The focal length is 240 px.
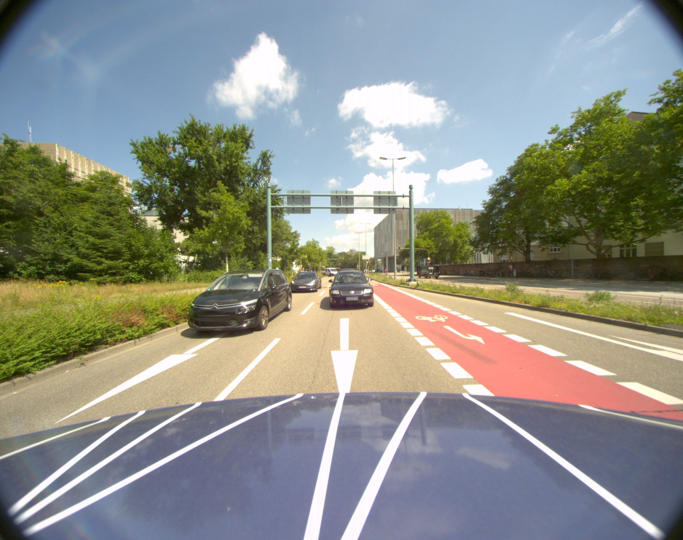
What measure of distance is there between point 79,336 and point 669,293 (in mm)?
26376

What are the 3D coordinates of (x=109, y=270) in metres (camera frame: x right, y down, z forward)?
(-15.62, -0.12, 16.07)

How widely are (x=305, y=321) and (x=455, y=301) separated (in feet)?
22.8

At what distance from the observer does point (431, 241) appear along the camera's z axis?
5319 cm

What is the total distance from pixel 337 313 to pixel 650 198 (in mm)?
24826

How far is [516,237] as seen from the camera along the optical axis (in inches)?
1279

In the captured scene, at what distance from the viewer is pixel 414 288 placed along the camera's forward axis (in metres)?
16.2

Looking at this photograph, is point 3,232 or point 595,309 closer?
point 595,309

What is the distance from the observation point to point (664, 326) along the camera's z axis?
498cm

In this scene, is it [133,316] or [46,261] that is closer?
[133,316]

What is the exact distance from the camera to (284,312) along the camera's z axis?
8793mm

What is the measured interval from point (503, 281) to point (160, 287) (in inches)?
1329

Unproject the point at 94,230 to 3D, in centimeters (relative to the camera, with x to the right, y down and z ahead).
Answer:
(-1647, -278, 1588)

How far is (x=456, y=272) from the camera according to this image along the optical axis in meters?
48.1

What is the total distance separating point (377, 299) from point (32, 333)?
1096 centimetres

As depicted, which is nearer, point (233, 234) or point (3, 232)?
point (233, 234)

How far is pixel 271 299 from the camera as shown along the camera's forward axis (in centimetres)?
708

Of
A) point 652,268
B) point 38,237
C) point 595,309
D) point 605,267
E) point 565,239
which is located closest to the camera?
point 595,309

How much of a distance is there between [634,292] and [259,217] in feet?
106

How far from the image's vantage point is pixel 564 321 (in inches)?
258

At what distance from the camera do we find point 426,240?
55860 millimetres

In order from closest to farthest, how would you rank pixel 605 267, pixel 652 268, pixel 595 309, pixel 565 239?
1. pixel 595 309
2. pixel 652 268
3. pixel 605 267
4. pixel 565 239

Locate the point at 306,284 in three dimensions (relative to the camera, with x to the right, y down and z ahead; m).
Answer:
(-2.43, 0.81, 15.97)
